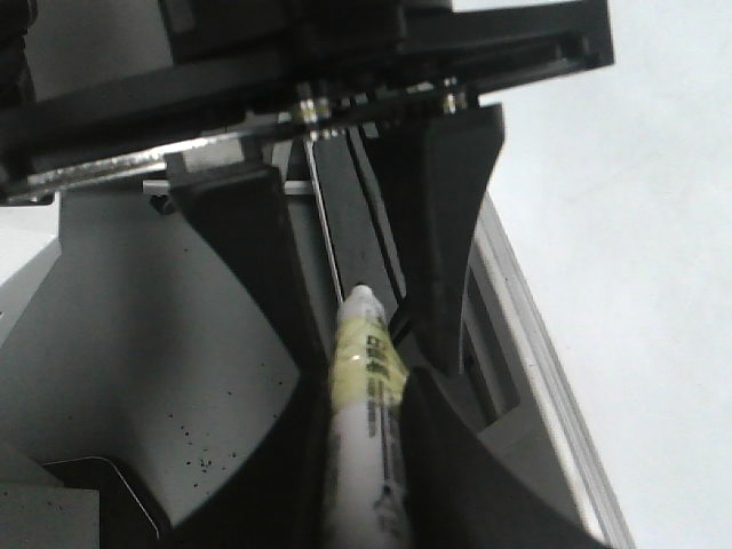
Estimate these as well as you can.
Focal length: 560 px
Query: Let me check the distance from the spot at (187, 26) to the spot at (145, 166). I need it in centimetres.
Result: 3.1 centimetres
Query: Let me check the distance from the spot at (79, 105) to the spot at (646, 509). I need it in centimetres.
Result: 27.5 centimetres
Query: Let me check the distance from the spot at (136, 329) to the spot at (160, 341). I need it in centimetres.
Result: 5.5 centimetres
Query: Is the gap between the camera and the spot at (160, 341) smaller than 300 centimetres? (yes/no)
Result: yes
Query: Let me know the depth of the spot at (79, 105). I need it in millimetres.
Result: 112 millimetres
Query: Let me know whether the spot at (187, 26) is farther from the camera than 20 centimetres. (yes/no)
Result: no
